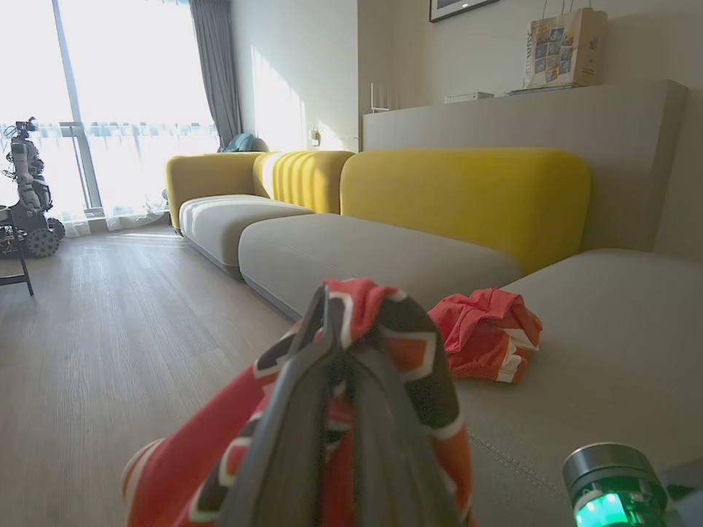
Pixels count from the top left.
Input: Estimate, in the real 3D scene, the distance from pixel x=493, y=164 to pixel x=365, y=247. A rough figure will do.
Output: 0.6 metres
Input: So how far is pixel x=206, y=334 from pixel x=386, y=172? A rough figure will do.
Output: 1.1 metres
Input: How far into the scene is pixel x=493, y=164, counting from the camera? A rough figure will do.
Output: 1.3 metres
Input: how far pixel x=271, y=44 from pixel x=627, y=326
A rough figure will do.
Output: 3.4 metres
